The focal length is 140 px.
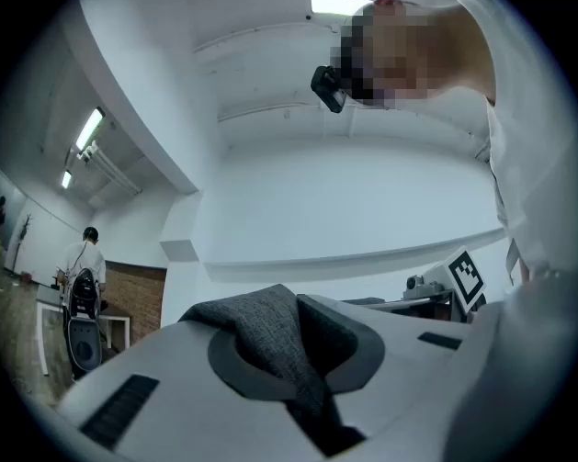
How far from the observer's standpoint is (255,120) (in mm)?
1538

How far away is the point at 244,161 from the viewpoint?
5.460ft

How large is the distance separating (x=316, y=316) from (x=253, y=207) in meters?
1.293

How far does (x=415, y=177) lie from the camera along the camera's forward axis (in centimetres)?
118.7

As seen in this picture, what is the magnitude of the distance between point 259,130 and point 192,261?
182.1 cm

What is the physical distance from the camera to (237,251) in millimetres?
1113

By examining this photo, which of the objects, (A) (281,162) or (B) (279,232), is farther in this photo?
(A) (281,162)

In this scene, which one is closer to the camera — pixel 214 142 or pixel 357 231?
pixel 357 231

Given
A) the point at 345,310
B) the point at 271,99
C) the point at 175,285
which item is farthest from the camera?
the point at 271,99

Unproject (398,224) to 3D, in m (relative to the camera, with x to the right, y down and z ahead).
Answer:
(0.926, -0.052, 1.002)

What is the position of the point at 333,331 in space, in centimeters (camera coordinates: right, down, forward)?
(2.6, 5.9, 7.0)

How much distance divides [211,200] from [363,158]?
69.39 inches

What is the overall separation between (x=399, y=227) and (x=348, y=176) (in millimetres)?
687

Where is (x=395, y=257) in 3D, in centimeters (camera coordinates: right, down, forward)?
(91.5, 23.3, 101.6)

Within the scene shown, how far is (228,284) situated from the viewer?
1.158 meters

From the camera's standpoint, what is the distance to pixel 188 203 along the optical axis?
1.204 m

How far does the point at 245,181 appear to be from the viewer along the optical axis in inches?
58.08

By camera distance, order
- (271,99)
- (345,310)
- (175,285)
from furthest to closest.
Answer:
(271,99)
(175,285)
(345,310)

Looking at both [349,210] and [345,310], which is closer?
[345,310]

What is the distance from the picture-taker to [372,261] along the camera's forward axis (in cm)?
104.3

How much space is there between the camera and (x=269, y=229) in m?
1.160

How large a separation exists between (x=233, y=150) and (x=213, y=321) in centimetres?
233.1

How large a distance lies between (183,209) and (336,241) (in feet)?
4.716
